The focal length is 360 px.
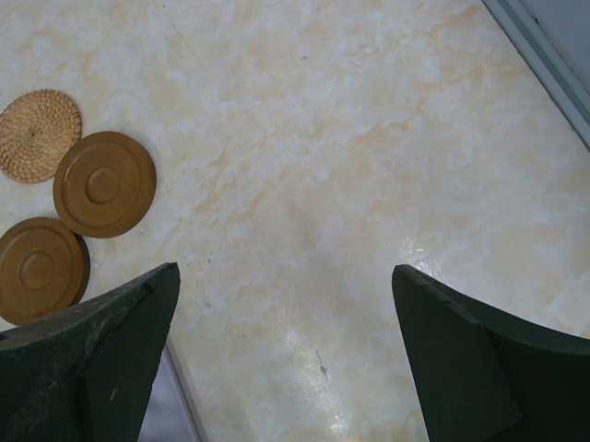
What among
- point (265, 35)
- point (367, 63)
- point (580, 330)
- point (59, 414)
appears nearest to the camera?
point (59, 414)

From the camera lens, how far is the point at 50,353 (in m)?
0.070

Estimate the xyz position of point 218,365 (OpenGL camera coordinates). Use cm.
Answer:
(-6.8, -12.6, -32.0)

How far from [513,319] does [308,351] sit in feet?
0.784

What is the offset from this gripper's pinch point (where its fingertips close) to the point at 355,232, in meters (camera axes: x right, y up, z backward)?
(0.057, 0.013, -0.171)

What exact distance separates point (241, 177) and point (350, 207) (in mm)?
108

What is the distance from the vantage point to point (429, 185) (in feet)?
1.036

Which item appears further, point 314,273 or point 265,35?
point 265,35

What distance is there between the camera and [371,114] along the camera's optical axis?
0.335m

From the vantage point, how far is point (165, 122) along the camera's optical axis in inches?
14.51

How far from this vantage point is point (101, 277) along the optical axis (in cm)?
35.2

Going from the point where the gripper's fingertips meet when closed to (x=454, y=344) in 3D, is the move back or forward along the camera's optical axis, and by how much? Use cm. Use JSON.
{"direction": "back", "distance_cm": 5.1}

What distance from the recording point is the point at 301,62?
35.5 centimetres

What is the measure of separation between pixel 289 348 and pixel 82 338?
0.250m

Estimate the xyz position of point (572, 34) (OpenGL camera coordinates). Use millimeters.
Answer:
(243, 166, -313)

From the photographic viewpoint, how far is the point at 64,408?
0.074m

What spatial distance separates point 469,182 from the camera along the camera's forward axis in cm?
31.1

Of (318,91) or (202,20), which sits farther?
(202,20)

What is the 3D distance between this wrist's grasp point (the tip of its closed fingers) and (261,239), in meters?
0.186

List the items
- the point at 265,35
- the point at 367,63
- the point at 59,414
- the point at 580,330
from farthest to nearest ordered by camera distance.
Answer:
the point at 265,35 > the point at 367,63 > the point at 580,330 > the point at 59,414

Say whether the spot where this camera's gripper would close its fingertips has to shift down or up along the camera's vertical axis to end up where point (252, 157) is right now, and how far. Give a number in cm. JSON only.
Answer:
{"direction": "up", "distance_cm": 8.4}

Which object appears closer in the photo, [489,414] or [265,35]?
[489,414]

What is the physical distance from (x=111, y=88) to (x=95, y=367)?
1.251 feet

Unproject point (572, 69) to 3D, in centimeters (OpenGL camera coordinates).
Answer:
(24.1, 13.4, -31.0)

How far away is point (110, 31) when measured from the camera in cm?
39.9

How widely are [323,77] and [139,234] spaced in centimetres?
23.5

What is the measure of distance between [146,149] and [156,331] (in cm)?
28.4
